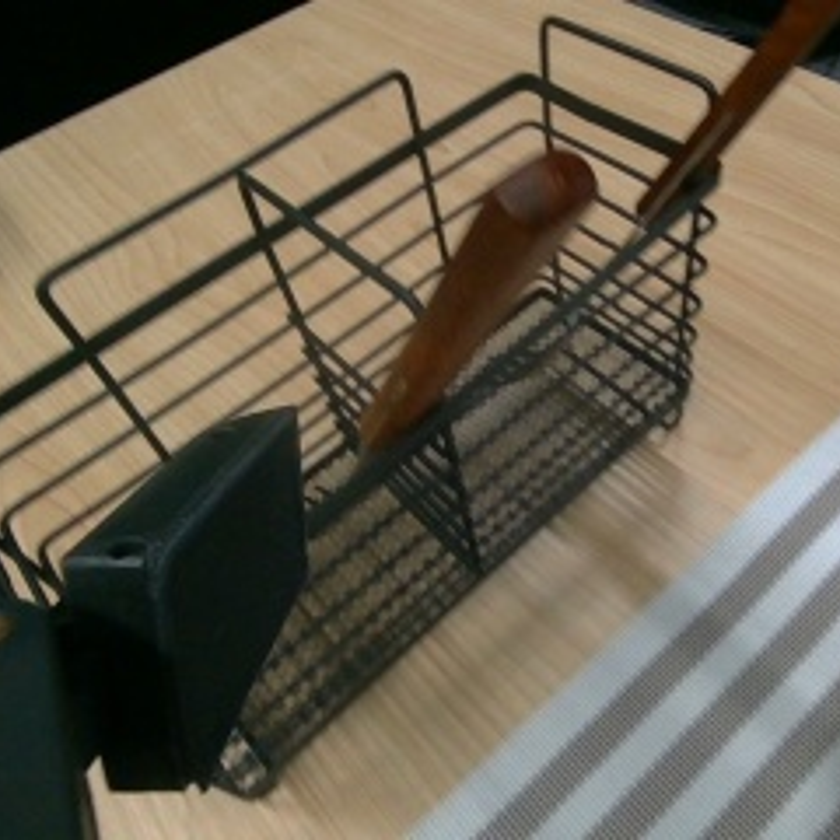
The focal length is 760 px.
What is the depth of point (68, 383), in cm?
36.3
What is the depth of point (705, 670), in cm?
25.3
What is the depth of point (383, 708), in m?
0.26
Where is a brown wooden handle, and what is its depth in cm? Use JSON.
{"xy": [530, 208], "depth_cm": 10.0}
